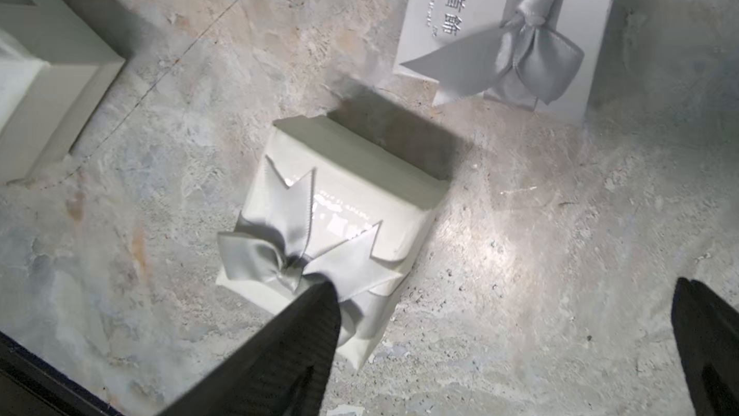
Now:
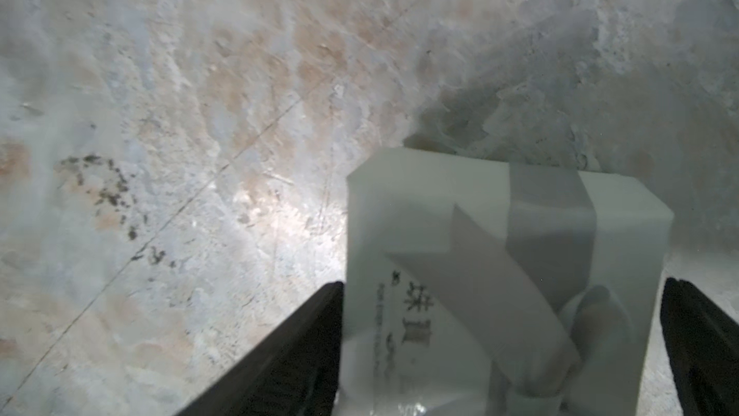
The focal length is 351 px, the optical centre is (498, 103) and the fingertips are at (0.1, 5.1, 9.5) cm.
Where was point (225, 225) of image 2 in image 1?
out of view
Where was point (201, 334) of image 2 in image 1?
[306, 31]
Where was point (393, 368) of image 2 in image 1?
out of view
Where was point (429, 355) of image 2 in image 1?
out of view
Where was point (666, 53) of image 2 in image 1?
out of view
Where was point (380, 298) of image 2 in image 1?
out of view
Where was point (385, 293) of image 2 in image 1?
out of view
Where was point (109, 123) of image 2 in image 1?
out of view
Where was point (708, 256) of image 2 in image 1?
[677, 24]
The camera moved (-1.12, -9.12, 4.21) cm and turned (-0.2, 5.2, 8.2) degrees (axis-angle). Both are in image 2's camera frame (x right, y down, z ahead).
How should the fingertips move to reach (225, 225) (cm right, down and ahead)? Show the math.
In image 1: out of view, so can't triangulate
Depth by eye ≈ 11.4 cm
Right of the camera ≈ -8.9 cm
Down from the camera ≈ 3.7 cm
Offset = (right, down, depth) − fingertips = (-8.9, 3.7, 11.4) − (0.1, 5.1, 9.5) = (-9.0, -1.4, 1.9) cm
Between the fingers? no
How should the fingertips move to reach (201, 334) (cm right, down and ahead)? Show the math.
In image 1: (306, 31)
Lens distortion: small, but non-square pixels can throw off triangulation
Depth by eye ≈ 11.8 cm
Right of the camera ≈ -10.0 cm
Down from the camera ≈ 7.3 cm
Offset = (right, down, depth) − fingertips = (-10.0, 7.3, 11.8) − (0.1, 5.1, 9.5) = (-10.1, 2.2, 2.3) cm
Between the fingers? no
